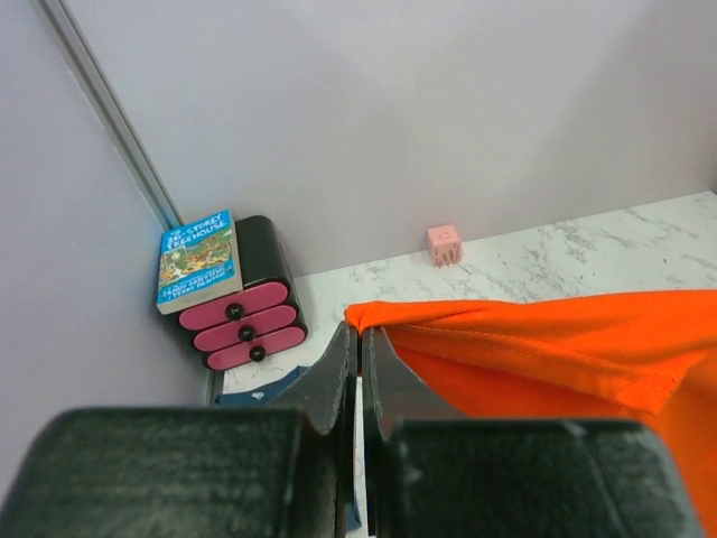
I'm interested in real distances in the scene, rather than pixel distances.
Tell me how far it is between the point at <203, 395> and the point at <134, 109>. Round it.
The point at <134, 109> lies at a distance from the point at <203, 395> of about 50 cm.
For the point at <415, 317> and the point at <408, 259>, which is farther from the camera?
Between the point at <415, 317> and the point at <408, 259>, the one lying at greater depth is the point at <408, 259>.
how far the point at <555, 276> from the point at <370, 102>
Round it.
From the point at <555, 276> to the point at <370, 102> it is 49 cm.
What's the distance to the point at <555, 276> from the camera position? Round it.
The z-distance from the camera to the point at <555, 276> is 87 cm.
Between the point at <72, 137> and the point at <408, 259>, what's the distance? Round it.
The point at <72, 137> and the point at <408, 259> are 64 cm apart.
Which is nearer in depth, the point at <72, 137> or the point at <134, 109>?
Looking at the point at <72, 137> and the point at <134, 109>, what sits nearer the lens is the point at <72, 137>.
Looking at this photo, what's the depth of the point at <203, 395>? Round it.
The point at <203, 395> appears at a camera distance of 80 cm.
